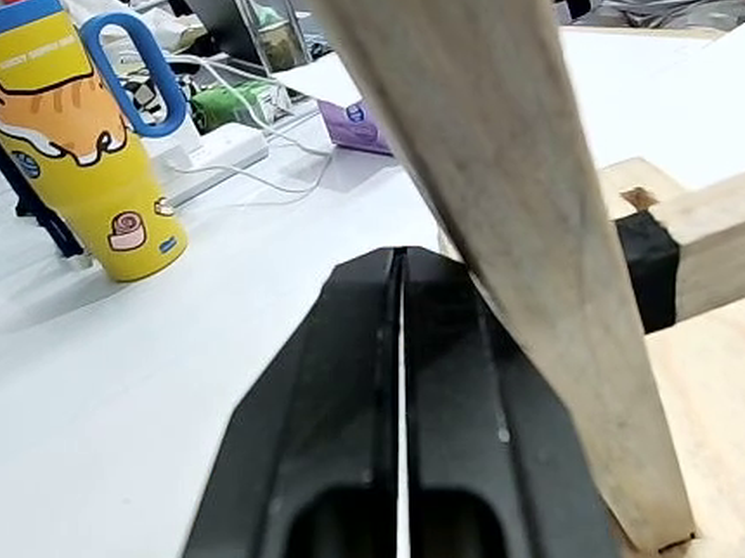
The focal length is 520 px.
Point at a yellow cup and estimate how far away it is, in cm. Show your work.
Pixel: (58, 110)
Edge pixels: (21, 170), (165, 60)
Apparent size = √((165 − 21)² + (170 − 60)²) = 181 px
Actual size ≈ 13.4 cm
Depth = focal length × actual size / apparent size = 520 × 13.4 / 181 = 38.5 cm
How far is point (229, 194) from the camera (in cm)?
52.4
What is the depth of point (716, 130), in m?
0.371
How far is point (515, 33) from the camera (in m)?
0.066
